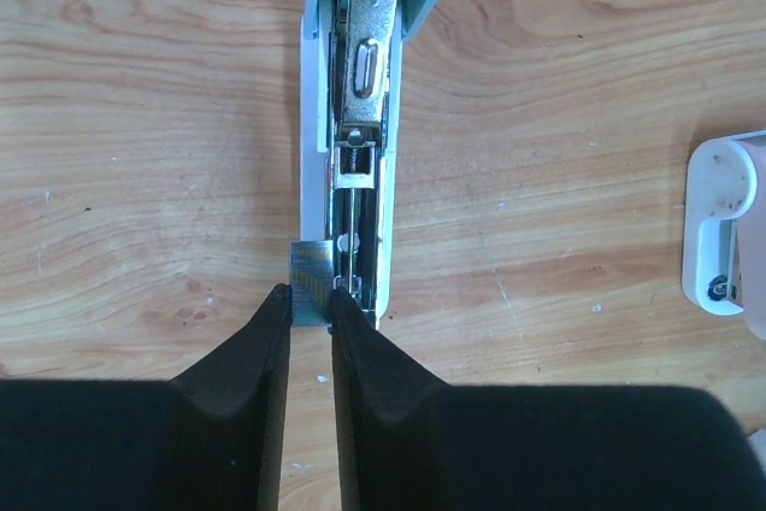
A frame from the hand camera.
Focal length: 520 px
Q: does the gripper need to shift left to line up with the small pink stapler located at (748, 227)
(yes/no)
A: No.
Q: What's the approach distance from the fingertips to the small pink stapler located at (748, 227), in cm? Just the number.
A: 2.2
